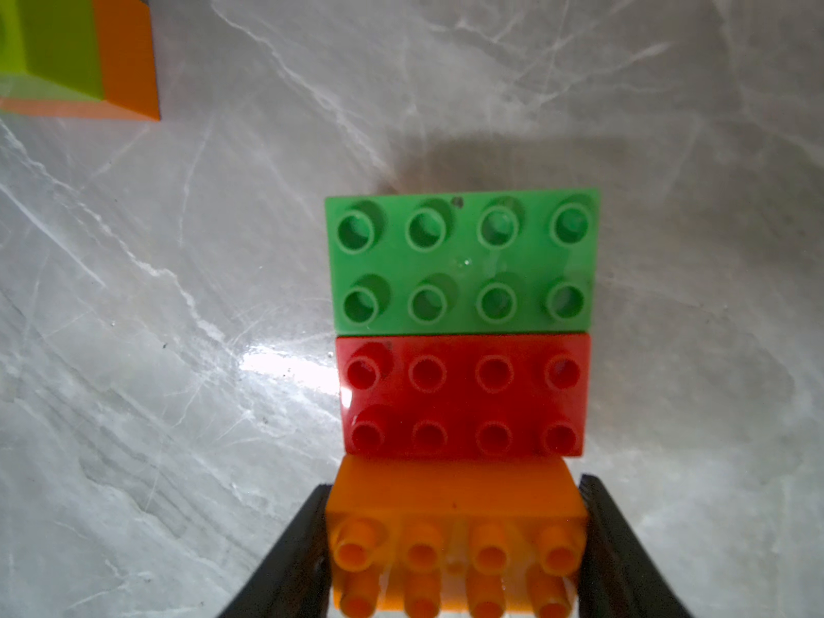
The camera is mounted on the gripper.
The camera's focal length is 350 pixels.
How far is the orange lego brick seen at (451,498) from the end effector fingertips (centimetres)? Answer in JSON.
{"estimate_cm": 1.4}
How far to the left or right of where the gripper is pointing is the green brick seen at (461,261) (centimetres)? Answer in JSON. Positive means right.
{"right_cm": 0.7}
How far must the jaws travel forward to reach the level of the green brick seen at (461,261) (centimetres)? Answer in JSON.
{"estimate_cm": 1.5}
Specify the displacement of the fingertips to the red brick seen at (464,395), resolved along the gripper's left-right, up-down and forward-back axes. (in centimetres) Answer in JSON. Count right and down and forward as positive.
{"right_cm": 0.8, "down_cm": -3.1, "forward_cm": 0.6}
